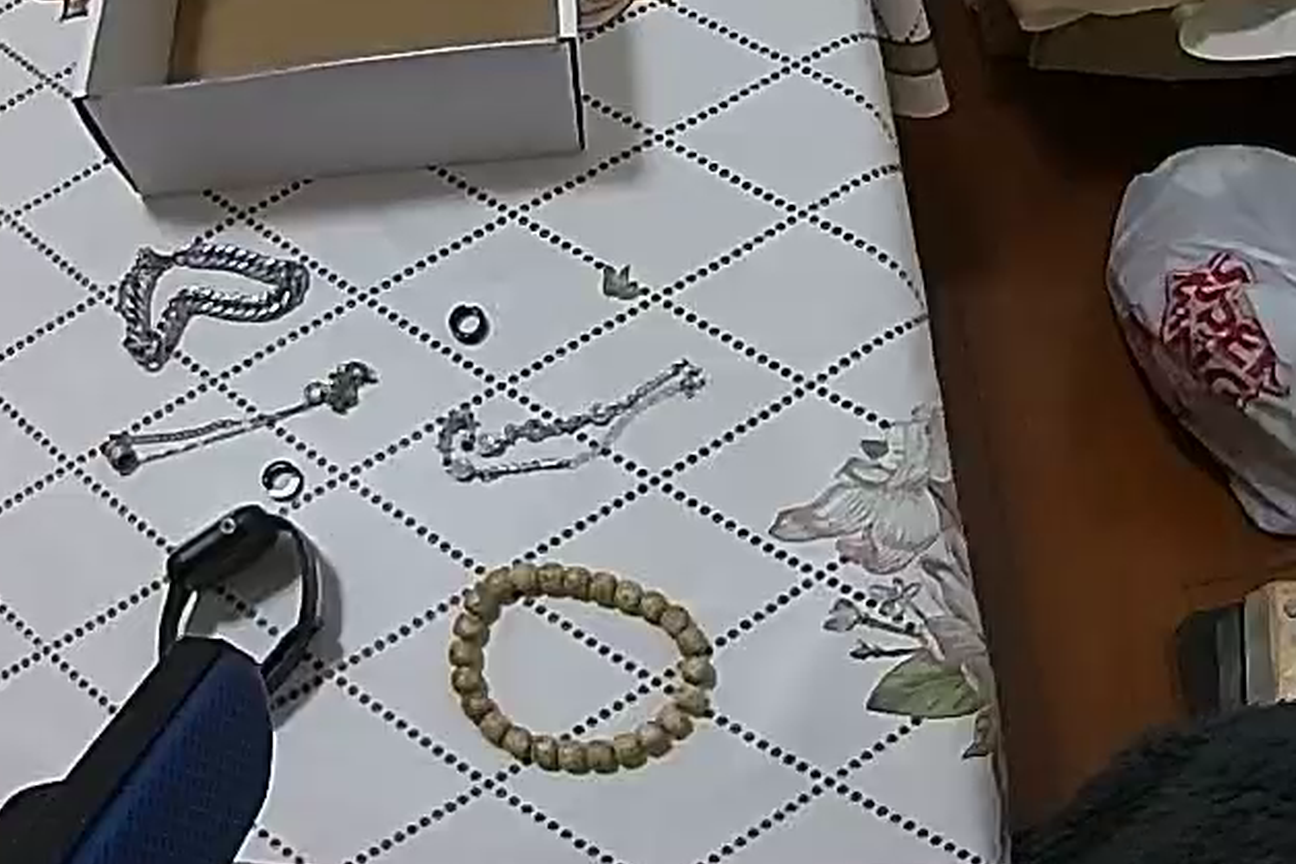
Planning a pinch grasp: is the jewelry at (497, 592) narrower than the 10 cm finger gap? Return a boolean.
true

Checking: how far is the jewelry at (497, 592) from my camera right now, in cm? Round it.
In camera coordinates, the jewelry at (497, 592) has a depth of 40 cm.

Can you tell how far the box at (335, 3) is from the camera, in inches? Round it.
From the lens, the box at (335, 3) is about 20 in away.

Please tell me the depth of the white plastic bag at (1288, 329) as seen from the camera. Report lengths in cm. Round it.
From where the picture was taken, the white plastic bag at (1288, 329) is about 77 cm away.

